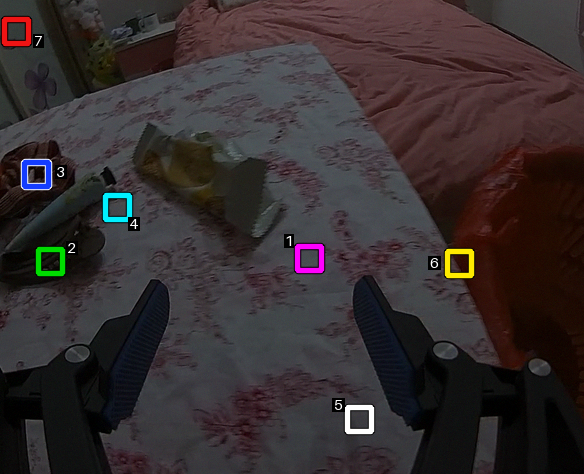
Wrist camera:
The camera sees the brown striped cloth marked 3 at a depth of 0.250 m.
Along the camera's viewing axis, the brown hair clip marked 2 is 0.199 m out.
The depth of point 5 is 0.139 m.
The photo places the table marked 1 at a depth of 0.200 m.
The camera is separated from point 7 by 1.182 m.
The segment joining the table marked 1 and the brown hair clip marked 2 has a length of 0.175 m.
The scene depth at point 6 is 0.188 m.
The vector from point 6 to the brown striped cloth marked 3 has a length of 0.341 m.
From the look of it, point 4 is 0.249 m from the camera.
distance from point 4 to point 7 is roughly 1.940 m
